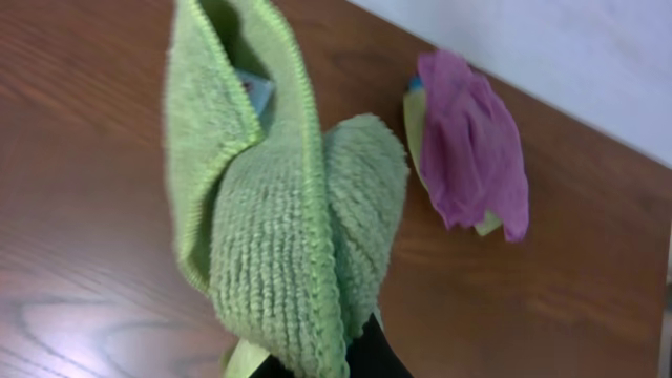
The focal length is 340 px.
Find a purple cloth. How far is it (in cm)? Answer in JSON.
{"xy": [473, 167], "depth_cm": 43.6}
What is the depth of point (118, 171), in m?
0.428
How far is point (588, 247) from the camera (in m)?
0.567
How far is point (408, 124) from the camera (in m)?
0.513
